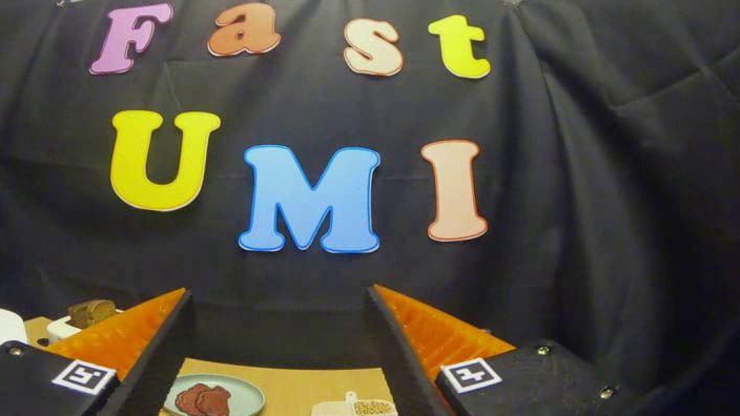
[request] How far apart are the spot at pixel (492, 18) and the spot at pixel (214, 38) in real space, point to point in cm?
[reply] 106.1 cm
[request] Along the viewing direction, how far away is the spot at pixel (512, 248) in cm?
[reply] 90.3 cm
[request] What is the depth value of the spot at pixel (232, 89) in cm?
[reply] 83.8 cm
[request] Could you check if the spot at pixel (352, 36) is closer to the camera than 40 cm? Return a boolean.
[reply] False
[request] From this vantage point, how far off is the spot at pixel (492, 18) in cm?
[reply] 109.6 cm
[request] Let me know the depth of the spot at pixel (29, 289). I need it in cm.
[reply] 60.1 cm
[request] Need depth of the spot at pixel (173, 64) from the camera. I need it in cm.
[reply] 80.3 cm
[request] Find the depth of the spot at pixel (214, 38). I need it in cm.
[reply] 84.3 cm
